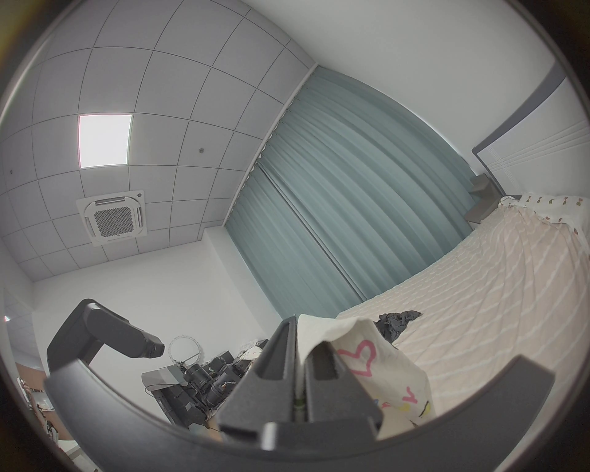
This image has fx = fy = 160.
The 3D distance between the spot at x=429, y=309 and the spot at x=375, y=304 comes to 0.63 metres.
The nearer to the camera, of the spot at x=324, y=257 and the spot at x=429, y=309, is the spot at x=429, y=309.
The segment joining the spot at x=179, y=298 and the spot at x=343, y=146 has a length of 3.33 metres.
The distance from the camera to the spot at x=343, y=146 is 1.58 metres.
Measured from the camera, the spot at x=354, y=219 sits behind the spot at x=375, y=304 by 0.42 metres.
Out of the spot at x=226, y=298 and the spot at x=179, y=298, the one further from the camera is the spot at x=226, y=298.
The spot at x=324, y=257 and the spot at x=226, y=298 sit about 2.03 metres from each other.
